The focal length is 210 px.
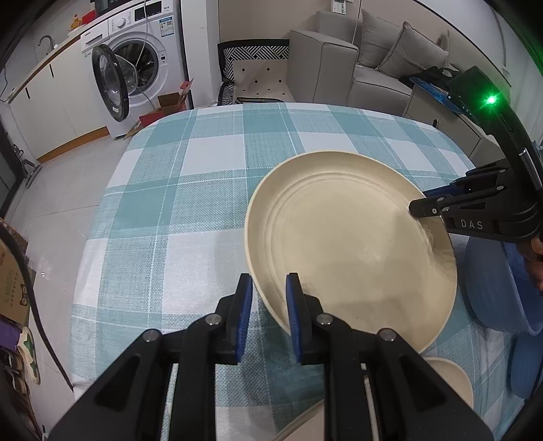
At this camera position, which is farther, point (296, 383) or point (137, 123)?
point (137, 123)

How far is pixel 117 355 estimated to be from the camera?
4.34 inches

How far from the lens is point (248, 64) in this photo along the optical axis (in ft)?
4.091

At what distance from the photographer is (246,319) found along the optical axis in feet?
0.286

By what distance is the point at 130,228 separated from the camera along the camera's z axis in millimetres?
176

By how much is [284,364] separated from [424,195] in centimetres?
21.2

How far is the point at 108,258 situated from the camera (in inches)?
6.19

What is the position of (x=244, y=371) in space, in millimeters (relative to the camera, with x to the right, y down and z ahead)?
(-17, 101, 118)

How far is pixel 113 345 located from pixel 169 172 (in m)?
0.195

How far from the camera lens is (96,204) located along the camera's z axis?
2.513 feet

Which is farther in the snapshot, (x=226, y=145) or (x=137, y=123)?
(x=137, y=123)

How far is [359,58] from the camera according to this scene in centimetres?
99.7

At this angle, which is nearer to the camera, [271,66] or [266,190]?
[266,190]

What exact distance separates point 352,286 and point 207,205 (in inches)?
5.88

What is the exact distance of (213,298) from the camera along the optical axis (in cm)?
14.7

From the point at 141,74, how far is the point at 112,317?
1.251 metres

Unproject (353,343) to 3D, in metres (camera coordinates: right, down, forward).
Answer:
(0.030, 0.042, 0.062)

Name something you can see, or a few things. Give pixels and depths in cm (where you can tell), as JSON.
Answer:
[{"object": "washing machine", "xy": [132, 75], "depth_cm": 64.6}, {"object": "large cream plate", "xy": [350, 237], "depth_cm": 17.5}, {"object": "teal checked table", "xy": [204, 190], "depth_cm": 20.5}, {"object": "grey sofa", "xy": [356, 61]}]
